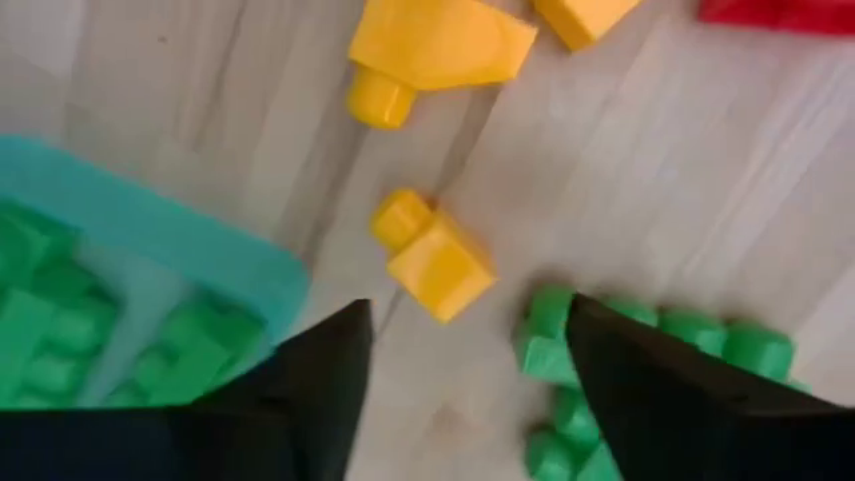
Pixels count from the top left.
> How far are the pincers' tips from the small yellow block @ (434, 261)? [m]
0.072 m
